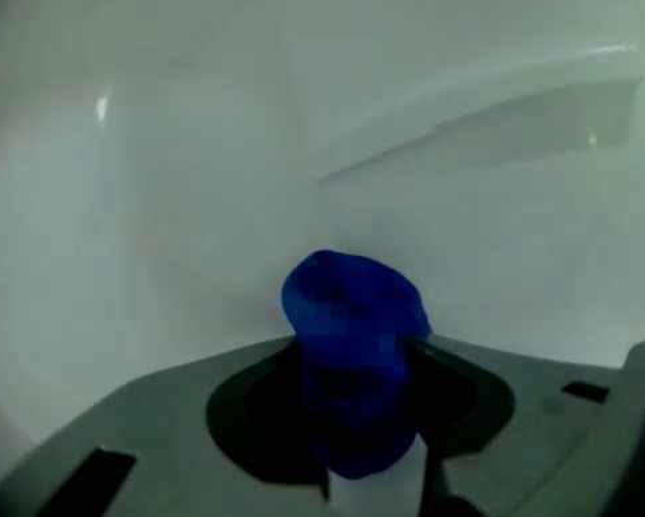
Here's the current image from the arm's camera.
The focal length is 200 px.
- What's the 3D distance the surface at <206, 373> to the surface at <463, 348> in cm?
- It's about 8.9 cm.
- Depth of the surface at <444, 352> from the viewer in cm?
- About 6.3 cm from the camera.
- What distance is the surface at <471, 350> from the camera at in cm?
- It's roughly 6.0 cm from the lens.
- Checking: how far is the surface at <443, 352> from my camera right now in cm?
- It's about 6.4 cm away.
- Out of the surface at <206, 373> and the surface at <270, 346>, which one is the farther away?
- It's the surface at <270, 346>.
